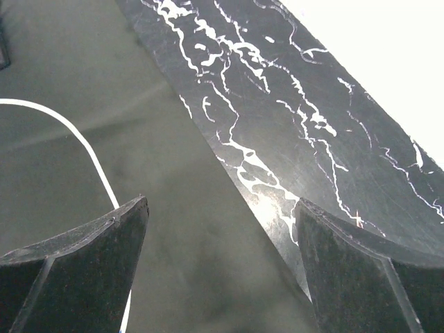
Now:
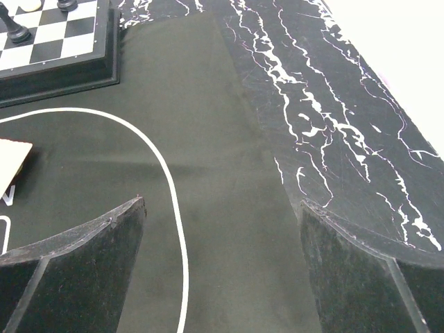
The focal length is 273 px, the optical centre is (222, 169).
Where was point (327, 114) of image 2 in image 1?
[222, 37]
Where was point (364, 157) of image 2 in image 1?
[262, 70]
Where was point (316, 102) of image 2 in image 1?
[209, 28]
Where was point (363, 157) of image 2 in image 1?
[261, 70]
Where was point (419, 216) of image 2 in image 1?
[315, 111]
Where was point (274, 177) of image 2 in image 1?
[182, 114]
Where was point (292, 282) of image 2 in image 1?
[215, 200]
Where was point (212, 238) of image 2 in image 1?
[138, 185]
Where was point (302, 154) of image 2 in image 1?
[205, 84]
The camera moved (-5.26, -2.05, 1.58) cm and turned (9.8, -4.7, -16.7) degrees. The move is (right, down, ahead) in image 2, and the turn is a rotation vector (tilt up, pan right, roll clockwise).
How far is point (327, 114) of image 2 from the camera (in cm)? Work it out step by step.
Same point in image 1: (222, 37)
Lens distortion: small
With the camera's turn undone = (222, 37) rotated by (-9.8, 4.7, 16.7) degrees = (273, 98)
Parallax in x = 273 - 327 = -54 px
Pixels from centre = 273 - 222 = 51 px
Depth = (focal length × move right - pixels from centre × move ahead) / parallax = (273 × (-5.26) - 51 × 1.58) / (-54) = (-1435.98 - 80.58) / (-54) = -1516.56 / (-54) = 28.1 cm
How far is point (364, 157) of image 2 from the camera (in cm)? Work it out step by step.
Same point in image 1: (262, 70)
Lens distortion: small
With the camera's turn undone = (262, 70) rotated by (-9.8, 4.7, 16.7) degrees = (302, 136)
Parallax in x = 302 - 364 = -62 px
Pixels from centre = 302 - 222 = 80 px
Depth = (focal length × move right - pixels from centre × move ahead) / parallax = (273 × (-5.26) - 80 × 1.58) / (-62) = (-1435.98 - 126.4) / (-62) = -1562.38 / (-62) = 25.2 cm
